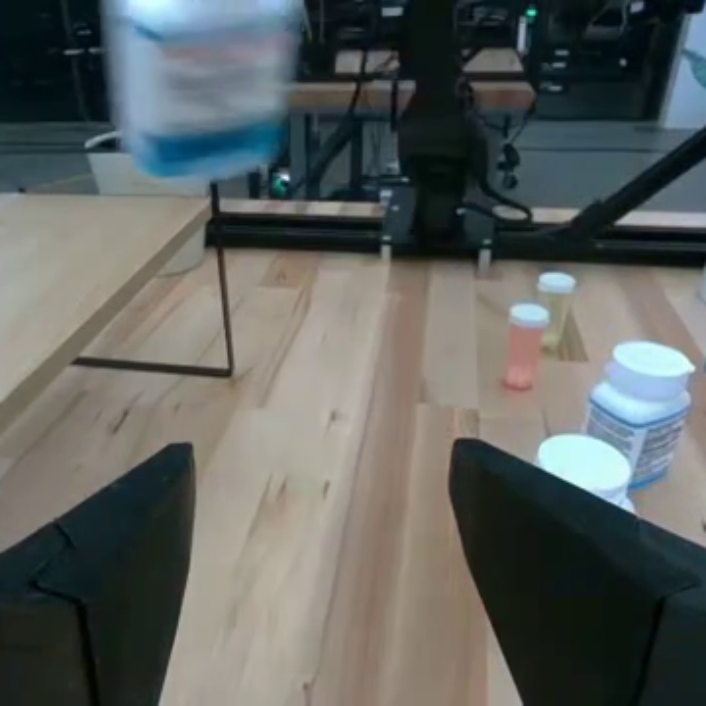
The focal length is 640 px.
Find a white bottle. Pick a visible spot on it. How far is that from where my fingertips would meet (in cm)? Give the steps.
Where the fingertips would meet: at (322, 471), depth: about 11.0 cm
White bottle: at (638, 401), depth: about 35.6 cm
Forward = object depth - fingertip depth = 35.6 - 11.0 = 24.6 cm
Right of the fingertips: about 20.1 cm
Down from the fingertips: about 0.4 cm
Distance = sqrt(forward^2 + right^2 + down^2) = sqrt(24.6^2 + 20.1^2 + 0.4^2) = 31.8 cm
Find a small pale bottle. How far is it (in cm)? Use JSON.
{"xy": [528, 314], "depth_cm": 46.0}
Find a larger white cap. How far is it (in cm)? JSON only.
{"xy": [577, 457], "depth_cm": 28.9}
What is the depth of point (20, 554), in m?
0.066
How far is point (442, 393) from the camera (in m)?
0.488
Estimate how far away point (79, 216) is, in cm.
42.9
